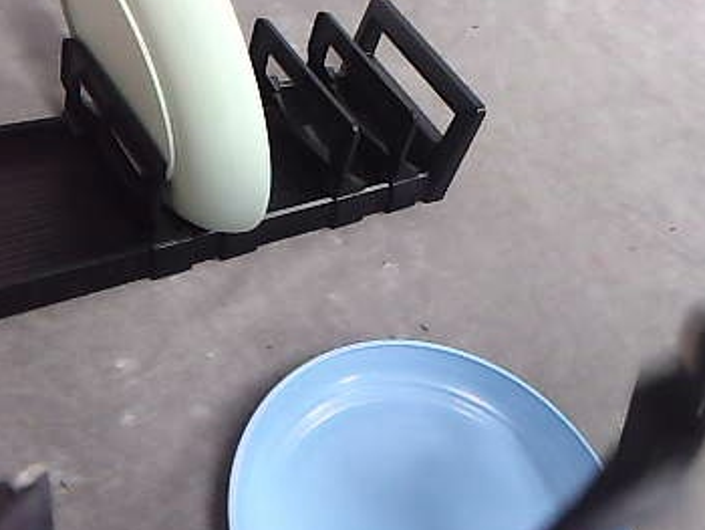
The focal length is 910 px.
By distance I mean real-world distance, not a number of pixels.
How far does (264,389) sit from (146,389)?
0.059 meters

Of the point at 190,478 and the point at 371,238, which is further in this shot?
the point at 371,238

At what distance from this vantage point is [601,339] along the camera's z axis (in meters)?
0.571

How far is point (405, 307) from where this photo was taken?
540 millimetres

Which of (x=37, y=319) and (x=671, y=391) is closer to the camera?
(x=671, y=391)

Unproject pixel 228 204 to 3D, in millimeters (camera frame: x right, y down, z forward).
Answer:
(-58, -28, 433)

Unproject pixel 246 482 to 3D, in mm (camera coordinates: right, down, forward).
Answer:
(-47, 97, 409)

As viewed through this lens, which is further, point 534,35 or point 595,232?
point 534,35

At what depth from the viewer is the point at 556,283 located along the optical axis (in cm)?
59.4

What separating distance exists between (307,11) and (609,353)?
1.168 feet

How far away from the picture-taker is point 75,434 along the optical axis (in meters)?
0.424

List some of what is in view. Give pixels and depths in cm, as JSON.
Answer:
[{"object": "rack", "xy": [99, 208], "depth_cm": 50.9}]

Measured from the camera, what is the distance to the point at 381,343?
18.59 inches

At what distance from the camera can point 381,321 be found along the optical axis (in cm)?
52.6

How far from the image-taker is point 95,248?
490mm

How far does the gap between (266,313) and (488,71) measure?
341 mm

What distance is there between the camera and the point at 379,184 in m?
0.568

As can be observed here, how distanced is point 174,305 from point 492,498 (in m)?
0.194
